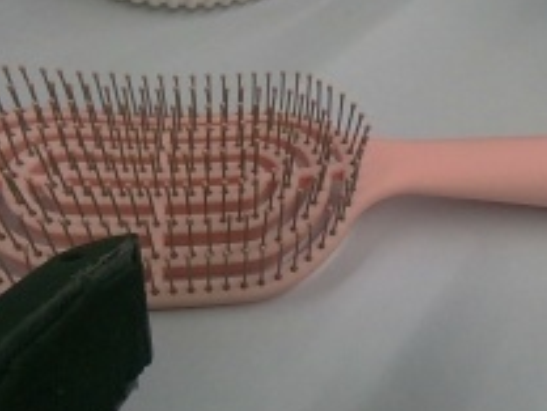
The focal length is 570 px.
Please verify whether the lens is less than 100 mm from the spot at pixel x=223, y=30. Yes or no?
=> No
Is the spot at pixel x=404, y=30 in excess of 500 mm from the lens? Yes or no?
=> No
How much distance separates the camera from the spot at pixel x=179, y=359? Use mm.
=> 163 mm
